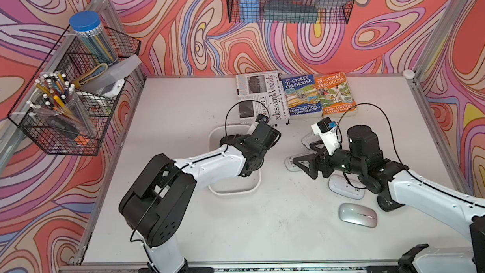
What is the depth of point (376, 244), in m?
0.835
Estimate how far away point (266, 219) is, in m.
0.862
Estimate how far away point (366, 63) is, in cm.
123.7
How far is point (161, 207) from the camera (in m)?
0.468
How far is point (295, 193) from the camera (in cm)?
90.8
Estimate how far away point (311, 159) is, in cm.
73.4
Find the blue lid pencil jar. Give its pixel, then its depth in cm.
(98, 44), 74.7 cm
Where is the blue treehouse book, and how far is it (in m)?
(301, 92), 1.139 m
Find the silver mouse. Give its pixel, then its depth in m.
(359, 215), 0.842 m
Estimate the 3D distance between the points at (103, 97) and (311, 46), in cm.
76.6
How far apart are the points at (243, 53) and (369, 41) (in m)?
0.505
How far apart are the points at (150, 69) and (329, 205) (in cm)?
89.6
